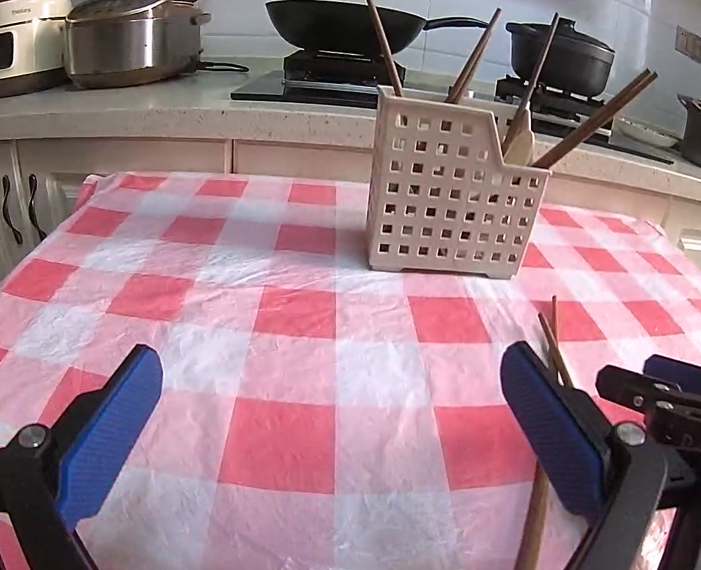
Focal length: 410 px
the spot at column 188, row 232 vs the spot at column 13, row 254 farther ... The spot at column 13, row 254
the spot at column 56, row 398 depth from viewpoint ... 195 mm
farther from lens, the spot at column 94, row 5 or the spot at column 269, row 532 ... The spot at column 94, row 5
